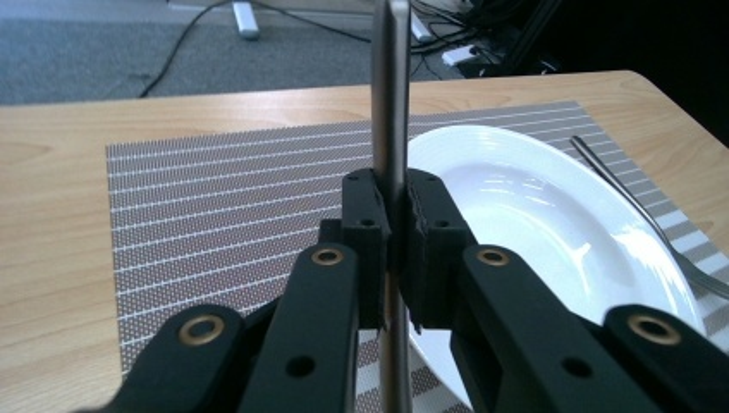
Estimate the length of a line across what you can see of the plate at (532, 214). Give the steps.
True span: about 20.2 cm
Opposite edges: (432, 131), (703, 330)
Apparent span = sqrt((703 - 432)^2 + (330 - 131)^2) = 336 px
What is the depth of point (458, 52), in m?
1.649
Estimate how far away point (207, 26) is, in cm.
134.8
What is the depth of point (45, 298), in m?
0.176
